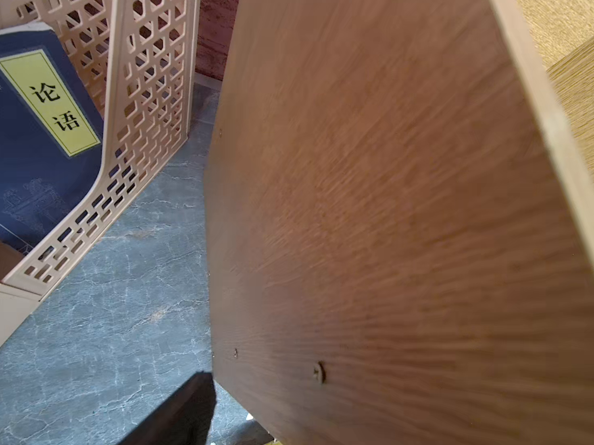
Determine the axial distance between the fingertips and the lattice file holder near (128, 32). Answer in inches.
roughly 6.7 inches
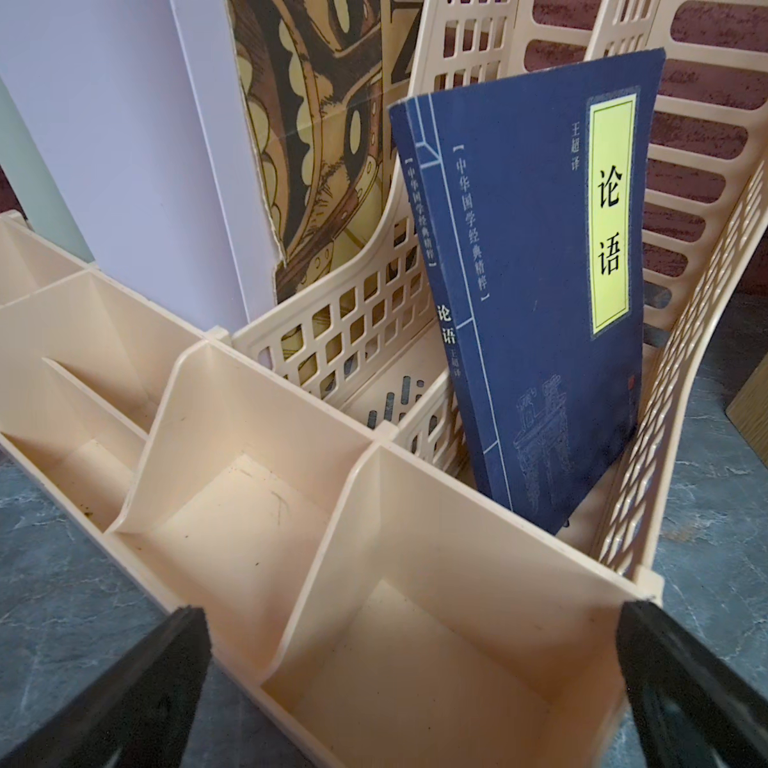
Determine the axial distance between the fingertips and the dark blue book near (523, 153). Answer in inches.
roughly 4.3 inches
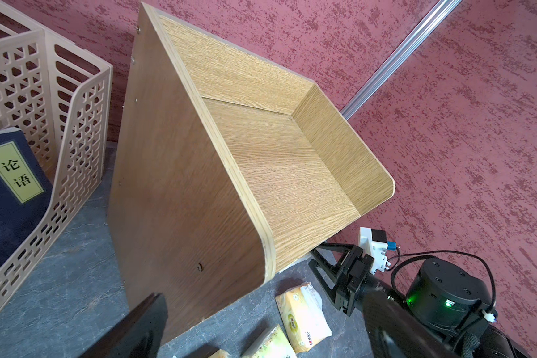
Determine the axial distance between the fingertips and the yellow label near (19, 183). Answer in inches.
roughly 8.4 inches
